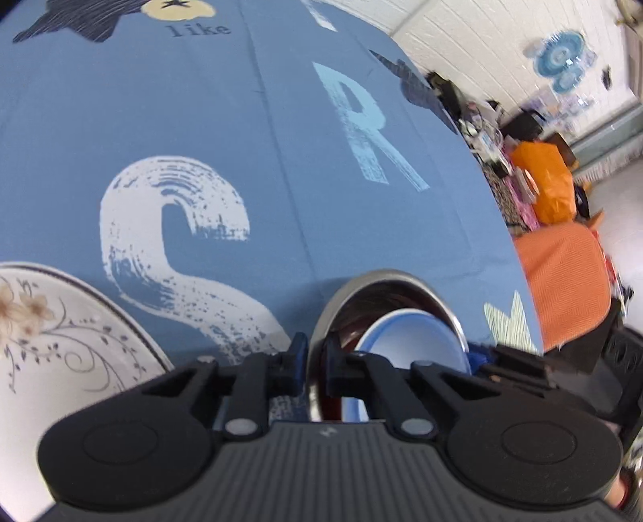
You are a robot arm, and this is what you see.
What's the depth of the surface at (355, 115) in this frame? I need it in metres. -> Somewhere near 0.338 m.
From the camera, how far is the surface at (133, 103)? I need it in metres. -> Its depth is about 0.178 m.
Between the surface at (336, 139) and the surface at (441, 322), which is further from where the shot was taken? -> The surface at (336, 139).
